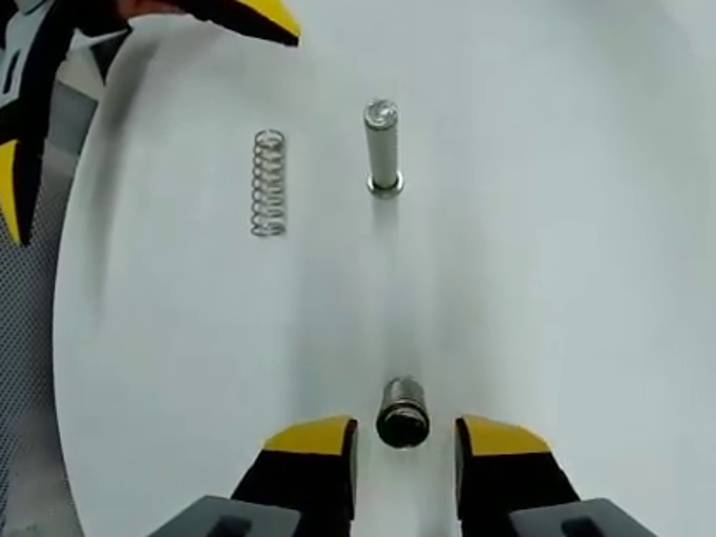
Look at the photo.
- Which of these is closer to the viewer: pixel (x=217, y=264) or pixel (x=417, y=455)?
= pixel (x=417, y=455)
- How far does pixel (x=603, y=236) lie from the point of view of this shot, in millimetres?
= 151
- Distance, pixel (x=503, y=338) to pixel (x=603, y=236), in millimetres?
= 75
